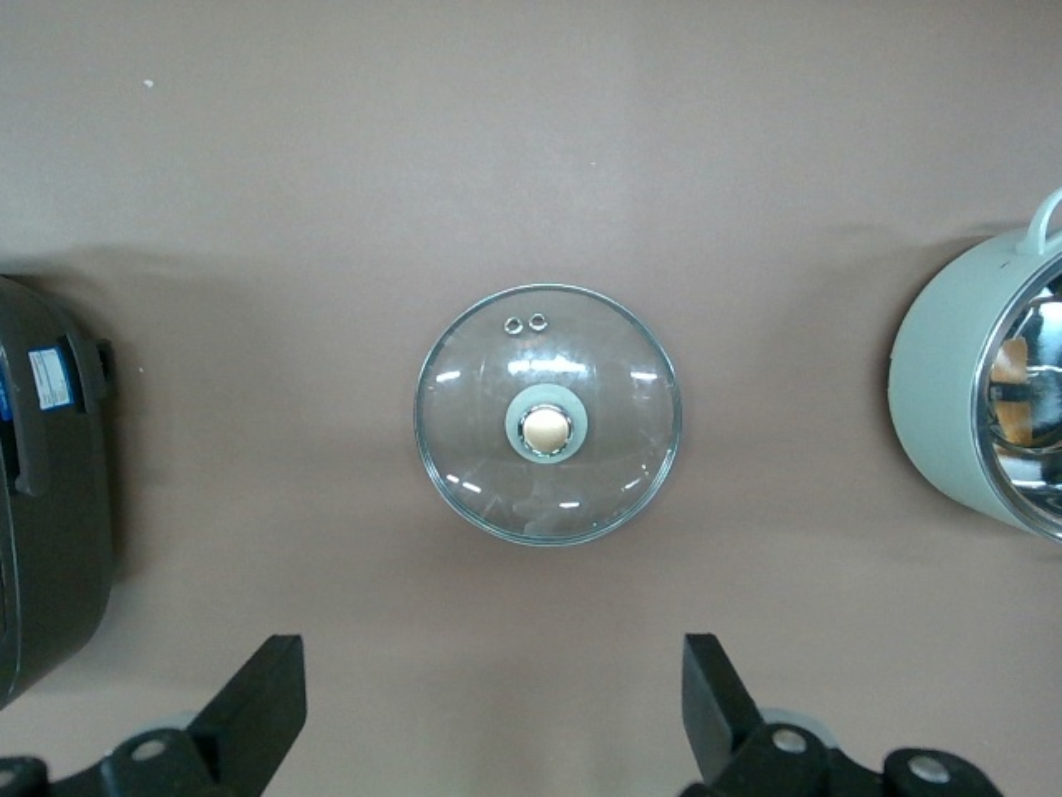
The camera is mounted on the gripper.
**Could you tell me whether the lid located at (551, 410) would fit into a gap 50 cm wide? True or false?**
true

